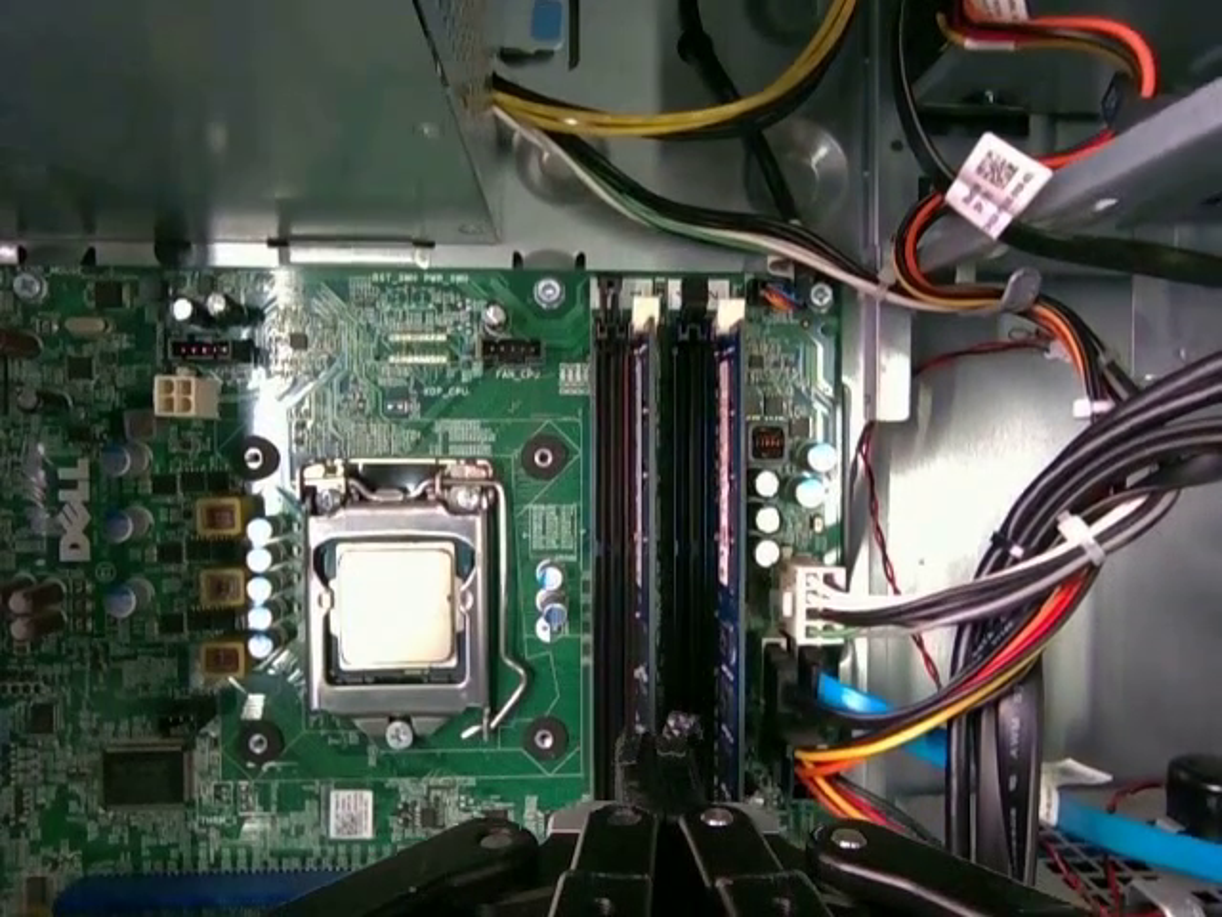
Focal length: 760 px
Q: What's the grasp width for the processor socket?
1: 0.8 inches
2: 1.2 inches
A: 2: 1.2 inches
Q: Estimate how far from the lens the green motherboard is.
1: 7.8 inches
2: 16.5 inches
A: 1: 7.8 inches
Q: What is the direct line distance between the green motherboard at (382, 342) and the processor socket at (394, 614)?
1: 1.4 inches
2: 2.8 inches
3: 11.5 inches
4: 5.7 inches
A: 2: 2.8 inches
